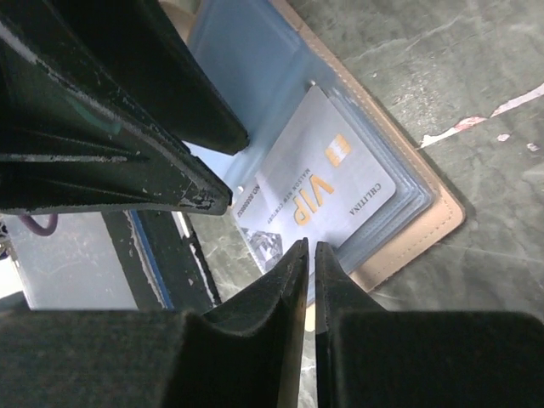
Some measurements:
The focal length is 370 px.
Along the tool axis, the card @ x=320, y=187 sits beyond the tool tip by 2 cm.
